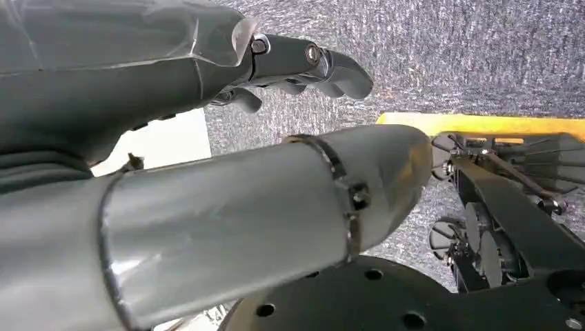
Depth reading at the spot at (548, 207)? In millimeters, please. No need to be exact.
272 mm
is the spot at (453, 135) closer than 200 mm to the camera
Nope
How far back from the lens is the spot at (357, 309)? In millimeters, please. No need to be exact.
124 mm
What's the camera's distance to the spot at (432, 34)? In millimeters, please. No need to be exact.
485 mm
Please compute the straight-line distance between the spot at (357, 309) and the spot at (307, 117). In millimeters, please. No need to be exact.
599 mm
Could you estimate how far the spot at (307, 117) is from the camera? In millimeters, please. No need to be exact.
697 mm
Depth reading at the spot at (463, 64)? In millimeters, please. No need to be exact.
467 mm
